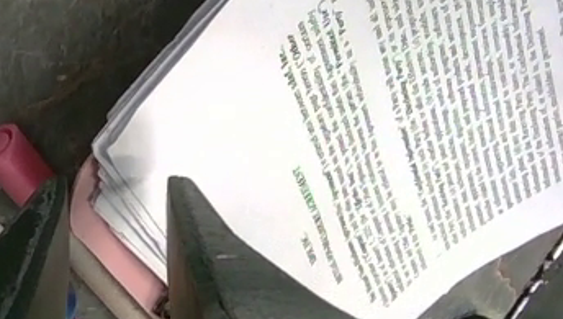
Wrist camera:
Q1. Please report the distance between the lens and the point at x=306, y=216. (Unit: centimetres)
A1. 22.5 centimetres

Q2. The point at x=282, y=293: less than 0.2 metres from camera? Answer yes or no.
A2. Yes

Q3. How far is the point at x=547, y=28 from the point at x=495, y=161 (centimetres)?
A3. 4.9 centimetres

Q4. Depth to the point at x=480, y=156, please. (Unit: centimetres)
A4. 27.0 centimetres

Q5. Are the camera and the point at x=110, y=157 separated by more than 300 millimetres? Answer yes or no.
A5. No

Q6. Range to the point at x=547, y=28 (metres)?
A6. 0.261 metres

